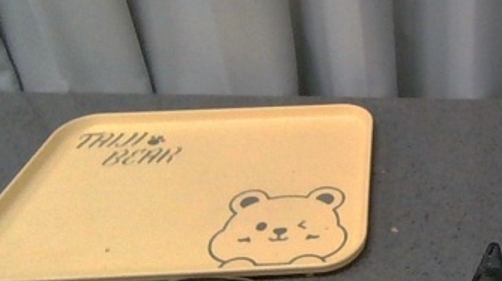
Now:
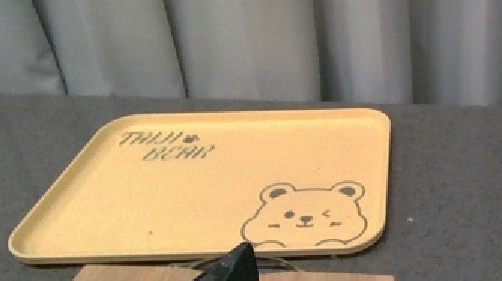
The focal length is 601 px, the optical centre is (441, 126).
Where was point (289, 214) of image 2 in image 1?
[261, 225]
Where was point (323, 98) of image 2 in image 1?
[301, 92]
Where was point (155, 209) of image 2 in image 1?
[114, 222]
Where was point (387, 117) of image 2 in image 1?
[368, 114]
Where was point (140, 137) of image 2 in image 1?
[100, 139]
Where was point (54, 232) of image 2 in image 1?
out of view
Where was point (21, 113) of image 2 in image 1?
out of view
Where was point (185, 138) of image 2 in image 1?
[149, 140]
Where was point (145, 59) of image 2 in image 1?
[105, 53]
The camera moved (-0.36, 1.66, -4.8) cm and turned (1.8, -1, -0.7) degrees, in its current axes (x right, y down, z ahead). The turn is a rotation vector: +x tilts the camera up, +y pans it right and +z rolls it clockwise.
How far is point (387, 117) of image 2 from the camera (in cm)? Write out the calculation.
In image 1: (368, 114)
Lens distortion: small
Without the rotation = (368, 114) rotated by (-1.8, 1, 0.7) degrees = (379, 132)
Shift in y = 132 - 117 = 15 px
Pixels from centre = 132 - 126 = 6 px
Depth = (focal length × move down - pixels from centre × move ahead) / shift = (601 × 1.66 - 6 × (-4.8)) / 15 = (997.66 - (-28.8)) / 15 = 1026.46 / 15 = 68.4 cm
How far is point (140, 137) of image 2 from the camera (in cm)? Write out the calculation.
In image 1: (100, 139)
Lens distortion: small
Without the rotation = (100, 139) rotated by (-1.8, 1, 0.7) degrees = (113, 154)
Shift in x = 113 - 140 = -27 px
Pixels from centre = 113 - 441 = -328 px
Depth = (focal length × move right - pixels from centre × move ahead) / shift = (601 × (-0.36) - (-328) × (-4.8)) / (-27) = (-216.36 - 1574.4) / (-27) = -1790.76 / (-27) = 66.3 cm
